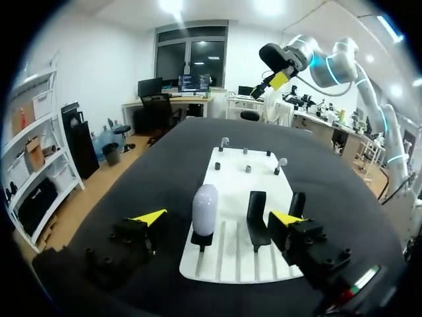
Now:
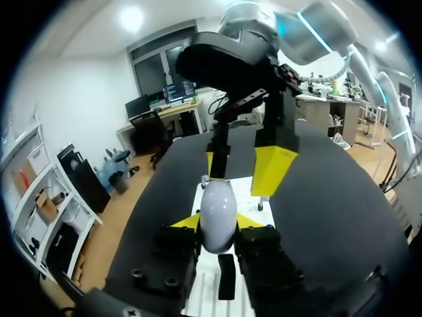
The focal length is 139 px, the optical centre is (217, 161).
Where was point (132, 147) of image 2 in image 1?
[133, 125]
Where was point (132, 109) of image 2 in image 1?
[144, 88]
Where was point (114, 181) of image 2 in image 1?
[107, 151]
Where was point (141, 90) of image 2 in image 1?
[157, 73]
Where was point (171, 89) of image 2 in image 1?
[187, 79]
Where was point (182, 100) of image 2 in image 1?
[194, 92]
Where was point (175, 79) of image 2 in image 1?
[192, 71]
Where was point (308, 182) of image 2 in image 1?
[314, 169]
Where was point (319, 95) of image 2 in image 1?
[326, 120]
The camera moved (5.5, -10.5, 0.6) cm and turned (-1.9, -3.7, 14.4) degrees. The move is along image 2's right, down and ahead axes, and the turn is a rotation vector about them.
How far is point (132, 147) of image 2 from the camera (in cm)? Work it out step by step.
Match in image 1: (133, 125)
Lens distortion: too large to triangulate
Estimated depth ≈ 261.6 cm
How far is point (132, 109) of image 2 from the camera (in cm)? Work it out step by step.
Match in image 1: (144, 88)
Lens distortion: too large to triangulate
Estimated depth ≈ 227.0 cm
